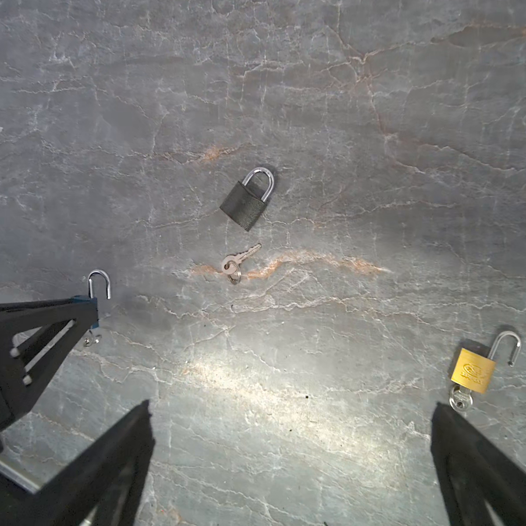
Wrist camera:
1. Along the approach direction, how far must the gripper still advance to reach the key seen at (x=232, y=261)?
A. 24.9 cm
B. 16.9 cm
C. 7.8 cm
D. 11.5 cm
B
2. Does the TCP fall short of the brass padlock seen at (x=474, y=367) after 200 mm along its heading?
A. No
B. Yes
A
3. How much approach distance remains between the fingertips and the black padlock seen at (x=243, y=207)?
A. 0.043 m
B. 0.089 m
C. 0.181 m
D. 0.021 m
C
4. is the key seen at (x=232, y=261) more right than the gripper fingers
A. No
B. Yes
A
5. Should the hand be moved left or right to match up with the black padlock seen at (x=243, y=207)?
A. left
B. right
A
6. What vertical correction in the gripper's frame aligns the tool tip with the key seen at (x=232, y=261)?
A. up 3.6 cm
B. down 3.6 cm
B
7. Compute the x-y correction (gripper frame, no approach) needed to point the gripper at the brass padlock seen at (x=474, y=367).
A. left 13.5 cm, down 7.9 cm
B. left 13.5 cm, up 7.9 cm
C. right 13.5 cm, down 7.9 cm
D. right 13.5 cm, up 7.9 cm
C
